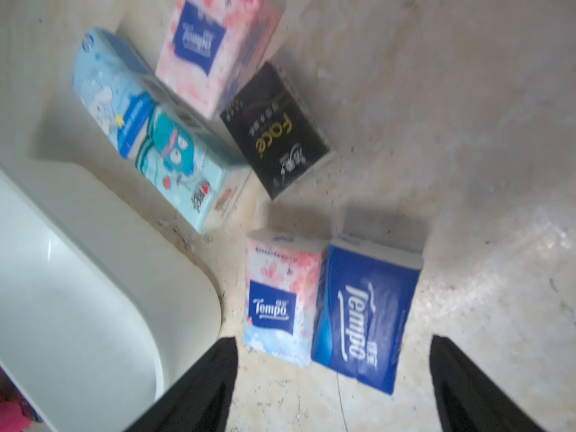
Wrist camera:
Question: Given 7 centimetres, is the point at [439, 135] nearer the camera than that? True or false?
Answer: false

Question: So how far is the point at [63, 121] from the point at [436, 219], in centimetres? Just the number.
Answer: 34.2

Question: What's the depth to the point at [475, 274], in centimetres? Just the number.
Answer: 13.0

Question: Estimate the camera's range to the point at [63, 121]. I need it in centimetres. Just the number.
Answer: 27.5

Question: Along the viewing direction, how far away is the point at [303, 316], in centimetres? Just the number.
Answer: 14.9

Question: What distance separates the point at [454, 305] from the camera, in centimetres? Just the number.
Answer: 13.8

